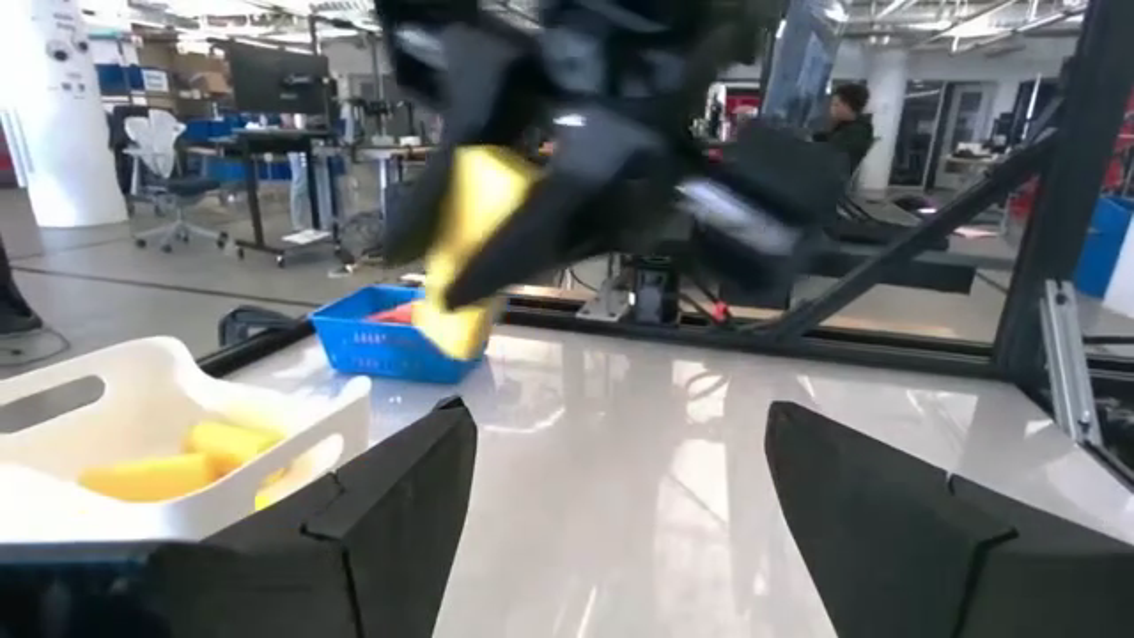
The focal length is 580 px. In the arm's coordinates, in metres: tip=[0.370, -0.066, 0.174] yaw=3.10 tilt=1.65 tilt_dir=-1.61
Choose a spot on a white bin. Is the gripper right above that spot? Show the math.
White bin: at (163, 396)
Going straight down, the gripper lands: below the image
Gap right in the image ≈ -0.283 m
Gap up in the image ≈ 0.264 m
Image right, in the arm's axes = (cos(yaw), sin(yaw)) = (cos(3.10), sin(3.10)) = (-0.999, 0.042)
Image up, in the arm's axes = (-sin(yaw), cos(yaw)) = (-0.042, -0.999)
Move = gap right × image right + gap up × image up = -0.283 × (-0.999, 0.042) + 0.264 × (-0.042, -0.999) = (0.272, -0.276) m
Target = tip + move = (0.370, -0.066) + (0.272, -0.276) = (0.642, -0.342) m
Length of the move = √(0.272² + (-0.276)²) = 0.388 m
Lined up (within 0.02 m)? 0.388 ≥ 0.02, so no
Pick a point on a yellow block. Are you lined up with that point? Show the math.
Yellow block: at (493, 174)
Going straight down, the gripper lands: below the image
Gap right in the image ≈ -0.040 m
Gap up in the image ≈ 0.087 m
Image right, in the arm's axes = (cos(yaw), sin(yaw)) = (cos(3.10), sin(3.10)) = (-0.999, 0.042)
Image up, in the arm's axes = (-sin(yaw), cos(yaw)) = (-0.042, -0.999)
Move = gap right × image right + gap up × image up = -0.040 × (-0.999, 0.042) + 0.087 × (-0.042, -0.999) = (0.036, -0.089) m
Target = tip + move = (0.370, -0.066) + (0.036, -0.089) = (0.406, -0.155) m
Length of the move = √(0.036² + (-0.089)²) = 0.096 m
Lined up (within 0.02 m)? 0.096 ≥ 0.02, so no
